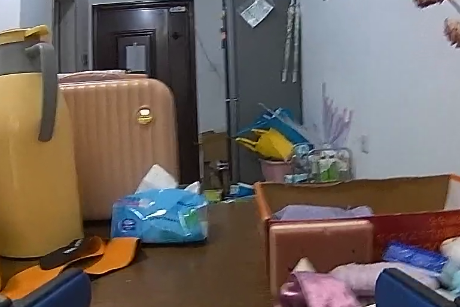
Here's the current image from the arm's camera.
To line the yellow thermos up vertically with the blue tissue pack in the picture, must the yellow thermos slide to the left? No
If the photo were read like a map with north at the top, which of the blue tissue pack or the yellow thermos would be further south? The blue tissue pack
In a mirror-image copy of this photo, is the blue tissue pack to the right or left of the yellow thermos? Left
